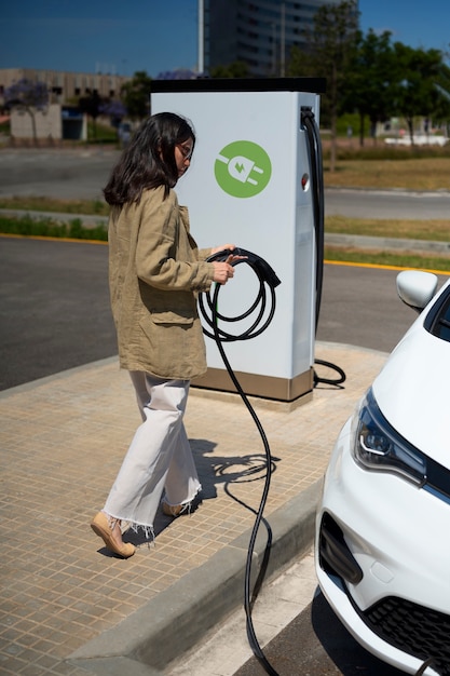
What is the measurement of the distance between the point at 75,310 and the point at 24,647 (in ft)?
22.3

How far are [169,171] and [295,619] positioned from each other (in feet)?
6.34

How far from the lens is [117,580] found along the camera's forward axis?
3.89 m

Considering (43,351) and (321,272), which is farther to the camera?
(43,351)

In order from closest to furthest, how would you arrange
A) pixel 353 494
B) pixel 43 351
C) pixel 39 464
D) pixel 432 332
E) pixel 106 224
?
pixel 353 494, pixel 432 332, pixel 39 464, pixel 43 351, pixel 106 224

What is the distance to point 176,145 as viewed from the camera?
159 inches

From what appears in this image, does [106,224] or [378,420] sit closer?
[378,420]

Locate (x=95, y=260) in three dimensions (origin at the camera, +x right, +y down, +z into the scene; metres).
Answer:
(-1.80, -1.07, 13.30)

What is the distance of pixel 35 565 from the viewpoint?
13.1 feet

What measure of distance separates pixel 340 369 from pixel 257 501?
235 centimetres

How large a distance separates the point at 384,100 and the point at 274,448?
55294mm

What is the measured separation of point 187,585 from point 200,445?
1.85 m

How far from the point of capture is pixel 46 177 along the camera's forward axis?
3534 cm

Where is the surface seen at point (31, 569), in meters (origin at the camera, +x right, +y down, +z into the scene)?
(-0.80, 0.96, 3.97)

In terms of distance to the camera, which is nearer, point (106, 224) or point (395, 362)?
point (395, 362)

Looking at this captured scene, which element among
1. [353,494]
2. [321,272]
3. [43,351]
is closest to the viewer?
[353,494]

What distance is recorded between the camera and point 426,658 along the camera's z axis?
2.92 meters

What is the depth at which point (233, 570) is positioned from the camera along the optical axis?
3912 millimetres

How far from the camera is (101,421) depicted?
5.99 metres

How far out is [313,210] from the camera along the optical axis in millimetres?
6211

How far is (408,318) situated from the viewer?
9.65 metres

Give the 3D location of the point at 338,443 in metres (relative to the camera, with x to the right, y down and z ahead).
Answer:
(0.42, 0.39, 3.59)

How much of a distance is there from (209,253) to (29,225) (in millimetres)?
12733
